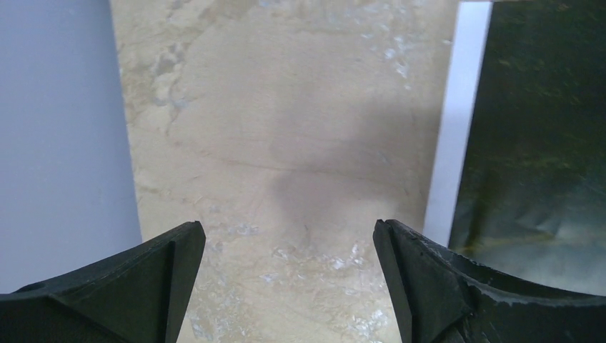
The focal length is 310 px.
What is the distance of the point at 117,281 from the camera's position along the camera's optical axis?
0.079 metres

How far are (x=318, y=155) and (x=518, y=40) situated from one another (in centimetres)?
10.7

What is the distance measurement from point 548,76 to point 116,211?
323mm

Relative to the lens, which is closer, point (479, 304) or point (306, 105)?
point (479, 304)

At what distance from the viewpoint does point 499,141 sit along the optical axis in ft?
0.449

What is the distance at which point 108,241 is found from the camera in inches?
11.12

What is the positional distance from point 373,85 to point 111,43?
0.224m

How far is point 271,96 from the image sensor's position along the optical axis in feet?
0.610

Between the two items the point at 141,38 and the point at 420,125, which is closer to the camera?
the point at 420,125

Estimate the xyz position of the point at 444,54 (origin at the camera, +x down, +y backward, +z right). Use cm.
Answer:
(-5.5, -14.1, 6.3)

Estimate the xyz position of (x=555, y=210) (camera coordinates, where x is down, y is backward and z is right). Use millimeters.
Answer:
(16, -132, 108)

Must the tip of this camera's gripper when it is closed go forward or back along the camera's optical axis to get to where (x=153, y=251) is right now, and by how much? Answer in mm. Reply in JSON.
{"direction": "back", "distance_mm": 49}

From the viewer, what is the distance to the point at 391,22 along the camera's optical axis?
0.149 m

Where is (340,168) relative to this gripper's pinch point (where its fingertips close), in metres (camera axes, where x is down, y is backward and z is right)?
(-0.028, -0.026, 0.026)

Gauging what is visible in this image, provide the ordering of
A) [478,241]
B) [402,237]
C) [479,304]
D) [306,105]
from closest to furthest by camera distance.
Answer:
[479,304] → [402,237] → [478,241] → [306,105]

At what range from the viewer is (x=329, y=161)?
0.176m

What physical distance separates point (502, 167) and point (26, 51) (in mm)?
317

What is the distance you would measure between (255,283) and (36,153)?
0.192 m

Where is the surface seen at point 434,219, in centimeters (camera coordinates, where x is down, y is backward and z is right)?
(2.3, -15.6, 6.4)

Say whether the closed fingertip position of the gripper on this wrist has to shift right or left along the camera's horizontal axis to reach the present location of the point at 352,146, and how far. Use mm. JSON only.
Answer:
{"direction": "right", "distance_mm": 32}

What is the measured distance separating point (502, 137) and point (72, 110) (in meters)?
0.303

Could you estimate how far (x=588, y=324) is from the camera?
0.045 meters

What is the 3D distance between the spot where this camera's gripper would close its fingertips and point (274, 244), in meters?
0.061

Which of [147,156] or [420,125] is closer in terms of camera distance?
[420,125]

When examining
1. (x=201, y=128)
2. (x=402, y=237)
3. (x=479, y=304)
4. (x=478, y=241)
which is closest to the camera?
(x=479, y=304)

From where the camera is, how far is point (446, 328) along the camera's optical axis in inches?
3.22

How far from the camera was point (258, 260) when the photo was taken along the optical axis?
212 mm
